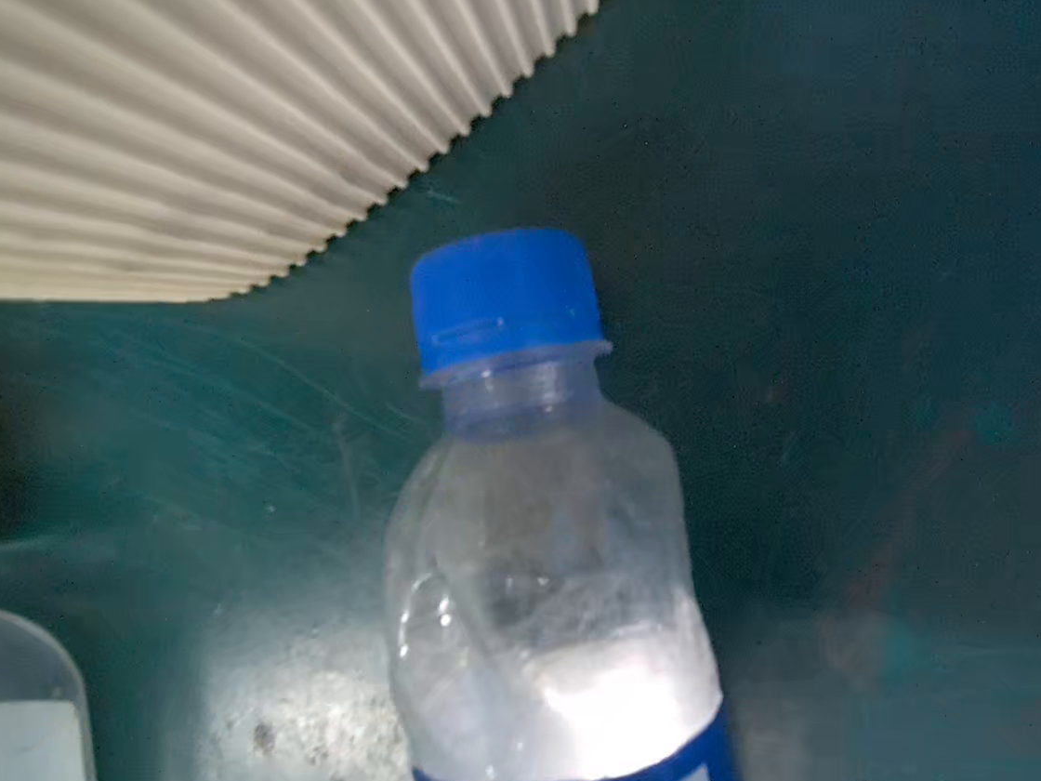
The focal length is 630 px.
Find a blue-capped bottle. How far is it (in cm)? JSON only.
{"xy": [552, 668], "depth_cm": 8.4}
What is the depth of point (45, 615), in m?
0.148
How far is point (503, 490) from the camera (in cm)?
8.8
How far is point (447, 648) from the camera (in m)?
0.087
